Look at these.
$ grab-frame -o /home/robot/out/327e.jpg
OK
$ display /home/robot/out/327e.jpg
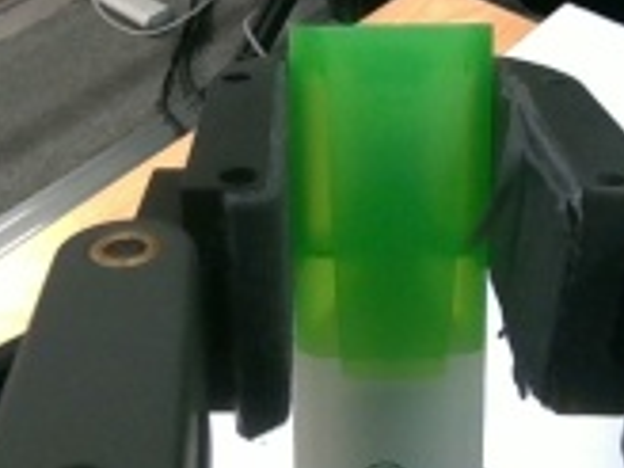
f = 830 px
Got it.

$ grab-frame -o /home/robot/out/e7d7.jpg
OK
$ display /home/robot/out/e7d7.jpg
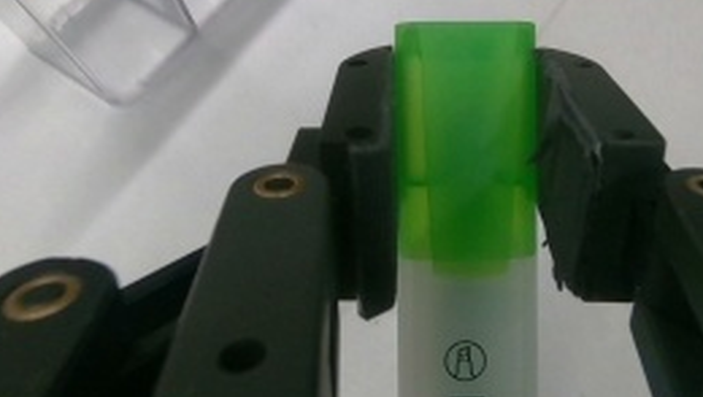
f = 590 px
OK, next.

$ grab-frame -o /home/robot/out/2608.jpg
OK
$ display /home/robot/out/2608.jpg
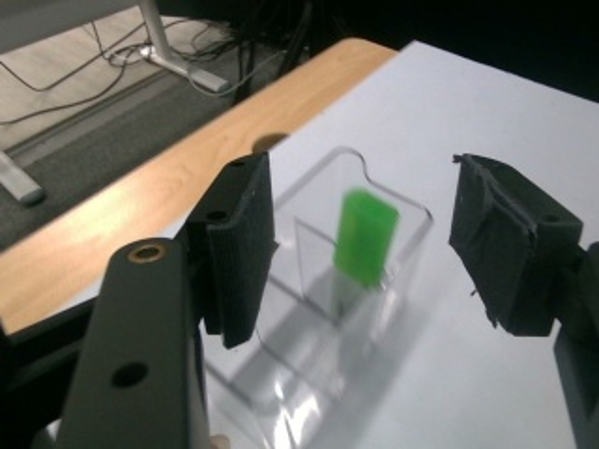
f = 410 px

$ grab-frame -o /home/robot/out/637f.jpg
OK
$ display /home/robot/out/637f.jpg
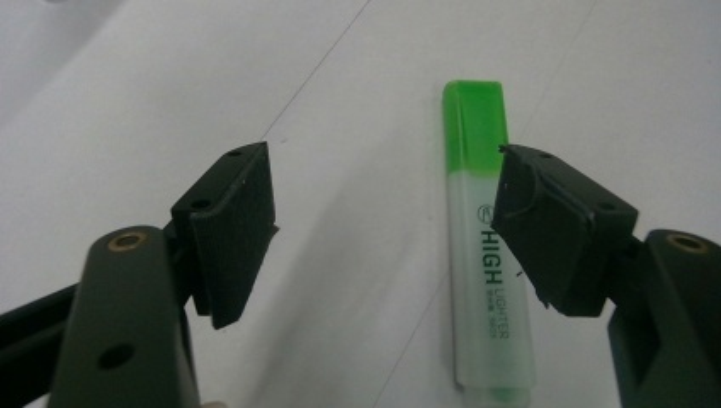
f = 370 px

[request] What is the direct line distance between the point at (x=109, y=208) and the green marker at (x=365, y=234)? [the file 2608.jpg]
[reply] 28.3 cm.
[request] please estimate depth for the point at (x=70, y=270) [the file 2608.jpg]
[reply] 33.0 cm.
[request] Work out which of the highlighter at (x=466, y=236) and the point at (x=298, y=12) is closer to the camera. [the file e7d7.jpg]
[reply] The highlighter at (x=466, y=236).
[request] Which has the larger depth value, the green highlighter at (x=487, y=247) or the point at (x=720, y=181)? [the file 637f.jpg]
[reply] The point at (x=720, y=181).
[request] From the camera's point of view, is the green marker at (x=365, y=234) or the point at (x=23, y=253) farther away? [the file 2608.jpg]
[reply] The point at (x=23, y=253).
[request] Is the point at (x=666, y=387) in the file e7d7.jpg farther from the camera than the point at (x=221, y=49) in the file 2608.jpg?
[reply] Nope.
